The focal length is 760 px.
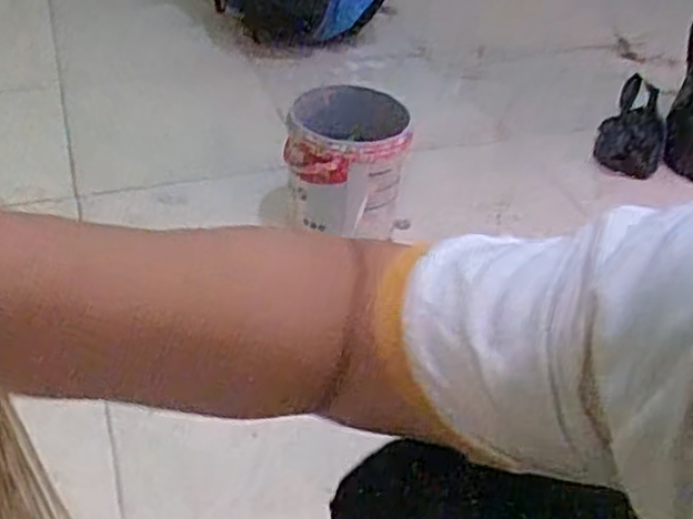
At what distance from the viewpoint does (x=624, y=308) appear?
0.279 m

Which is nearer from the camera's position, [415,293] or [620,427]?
[620,427]

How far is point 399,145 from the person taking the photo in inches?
43.23

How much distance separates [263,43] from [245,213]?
566 mm

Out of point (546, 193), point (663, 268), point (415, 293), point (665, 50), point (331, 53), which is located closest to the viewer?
point (663, 268)

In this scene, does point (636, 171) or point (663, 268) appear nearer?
point (663, 268)

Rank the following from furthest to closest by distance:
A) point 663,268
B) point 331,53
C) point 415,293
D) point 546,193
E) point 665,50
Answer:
point 665,50 → point 331,53 → point 546,193 → point 415,293 → point 663,268

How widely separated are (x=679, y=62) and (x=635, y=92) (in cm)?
71.8

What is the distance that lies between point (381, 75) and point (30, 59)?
0.868m

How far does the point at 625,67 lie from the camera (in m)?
2.185

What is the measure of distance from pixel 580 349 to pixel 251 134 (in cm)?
125.0

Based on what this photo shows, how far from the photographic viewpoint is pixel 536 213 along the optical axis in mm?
1404

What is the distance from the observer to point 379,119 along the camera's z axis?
124.1 centimetres

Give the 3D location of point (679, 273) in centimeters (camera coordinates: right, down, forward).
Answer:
(11.2, 0.5, 27.0)

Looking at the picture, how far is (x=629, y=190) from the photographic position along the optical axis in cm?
151.3

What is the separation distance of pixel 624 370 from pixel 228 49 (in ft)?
5.419

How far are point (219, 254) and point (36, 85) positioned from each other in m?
1.415

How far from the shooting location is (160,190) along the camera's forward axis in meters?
1.350

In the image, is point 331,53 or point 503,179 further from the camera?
point 331,53

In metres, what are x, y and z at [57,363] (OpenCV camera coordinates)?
(-0.095, 0.034, 0.244)

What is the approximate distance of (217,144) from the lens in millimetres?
1482

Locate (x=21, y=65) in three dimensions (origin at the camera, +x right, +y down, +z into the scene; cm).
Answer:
(-66.8, -40.0, 152.4)

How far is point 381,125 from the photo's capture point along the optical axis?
4.103 ft
